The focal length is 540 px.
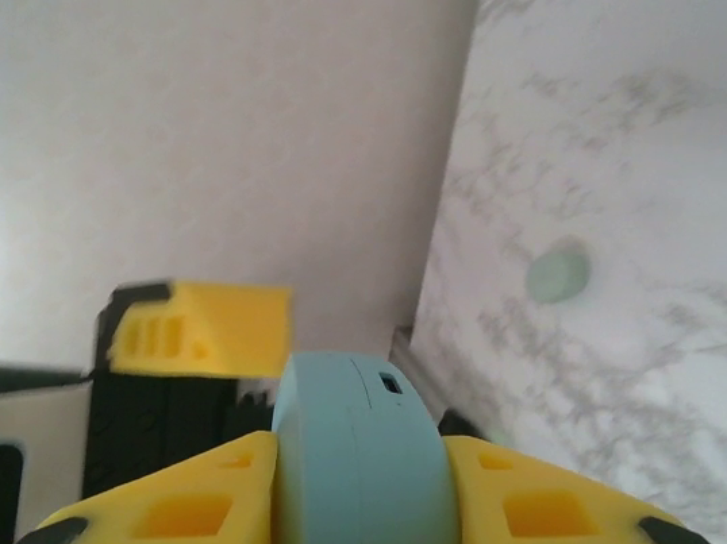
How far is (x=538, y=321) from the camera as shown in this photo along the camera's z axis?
510mm

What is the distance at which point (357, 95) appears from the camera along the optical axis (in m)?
0.72

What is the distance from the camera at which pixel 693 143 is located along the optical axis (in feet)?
1.19

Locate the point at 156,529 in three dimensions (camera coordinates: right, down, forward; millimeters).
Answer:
(-27, 34, 70)

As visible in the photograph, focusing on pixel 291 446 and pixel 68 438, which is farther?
pixel 68 438

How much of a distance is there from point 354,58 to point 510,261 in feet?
1.15

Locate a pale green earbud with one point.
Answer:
[558,272]

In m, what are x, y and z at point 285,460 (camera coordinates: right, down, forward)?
(-0.012, 0.028, 0.081)

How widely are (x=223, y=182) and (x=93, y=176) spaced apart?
0.511 feet

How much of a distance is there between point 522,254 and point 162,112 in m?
0.46

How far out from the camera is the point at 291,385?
93 mm

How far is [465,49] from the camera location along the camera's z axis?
2.447 feet

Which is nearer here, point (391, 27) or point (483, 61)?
point (483, 61)

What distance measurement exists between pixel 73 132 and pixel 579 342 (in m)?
0.60

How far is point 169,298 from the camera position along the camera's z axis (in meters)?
0.15

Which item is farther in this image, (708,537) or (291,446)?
(708,537)

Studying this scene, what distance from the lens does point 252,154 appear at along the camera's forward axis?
701 millimetres

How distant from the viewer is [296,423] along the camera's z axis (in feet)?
0.27
